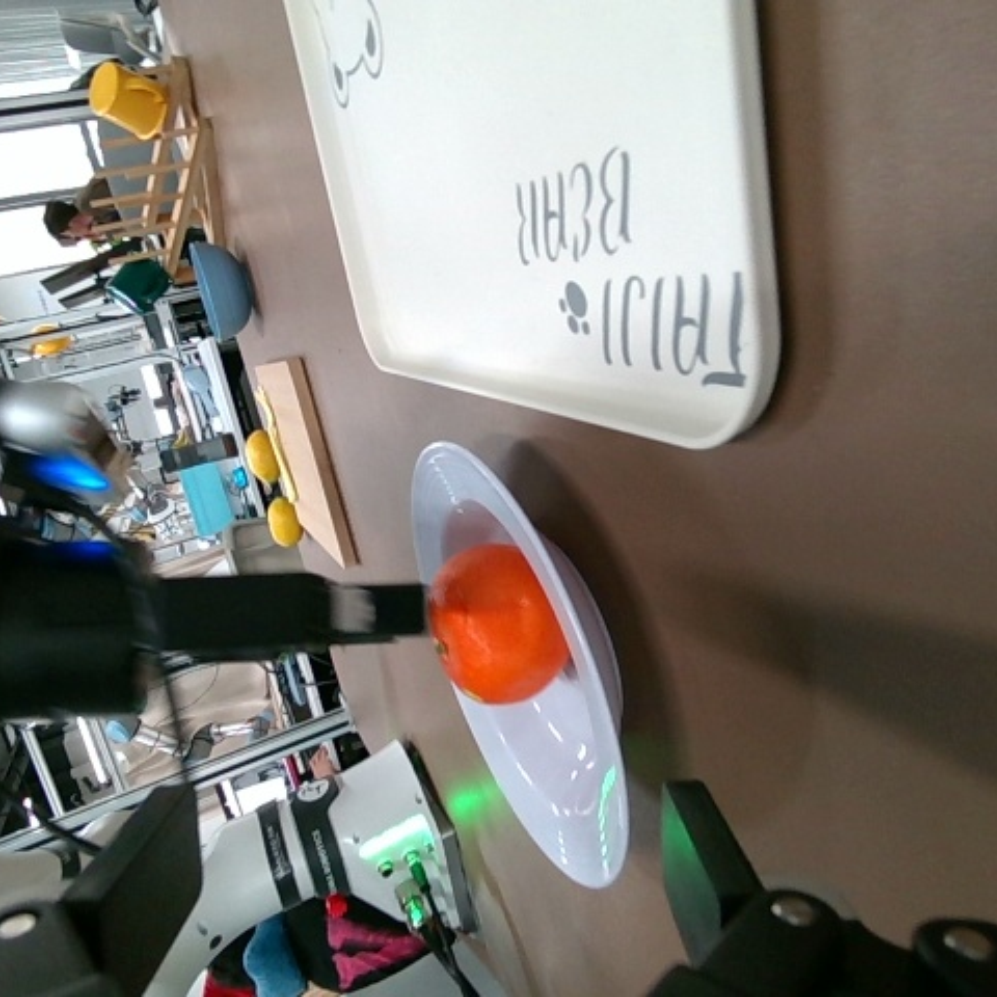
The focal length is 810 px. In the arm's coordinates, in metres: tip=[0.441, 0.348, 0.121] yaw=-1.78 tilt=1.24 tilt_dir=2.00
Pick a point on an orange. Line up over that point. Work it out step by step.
Orange: pixel (495, 628)
Where the gripper would land: (873, 612)
Offset right in the picture ≈ -0.128 m
Offset up in the picture ≈ -0.121 m
Picture right, in the arm's axes = (cos(yaw), sin(yaw)) = (cos(-1.78), sin(-1.78)) = (-0.208, -0.978)
Picture up, in the arm's axes = (-sin(yaw), cos(yaw)) = (0.978, -0.208)
Move = offset right × picture right + offset up × picture up = -0.128 × (-0.208, -0.978) + (-0.121) × (0.978, -0.208) = (-0.092, 0.150) m
Goal = tip + move = (0.441, 0.348) + (-0.092, 0.150) = (0.349, 0.498) m
Length of the move = √((-0.092)² + 0.150²) = 0.176 m
Lined up already (within 0.02 m)? 0.176 ≥ 0.02, so no
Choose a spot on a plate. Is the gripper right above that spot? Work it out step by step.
Plate: pixel (551, 752)
Where the gripper would land: (873, 612)
Offset right in the picture ≈ -0.115 m
Offset up in the picture ≈ -0.221 m
Picture right, in the arm's axes = (cos(yaw), sin(yaw)) = (cos(-1.78), sin(-1.78)) = (-0.208, -0.978)
Picture up, in the arm's axes = (-sin(yaw), cos(yaw)) = (0.978, -0.208)
Move = offset right × picture right + offset up × picture up = -0.115 × (-0.208, -0.978) + (-0.221) × (0.978, -0.208) = (-0.192, 0.158) m
Goal = tip + move = (0.441, 0.348) + (-0.192, 0.158) = (0.249, 0.506) m
Length of the move = √((-0.192)² + 0.158²) = 0.249 m
Lined up (within 0.02 m)? 0.249 ≥ 0.02, so no
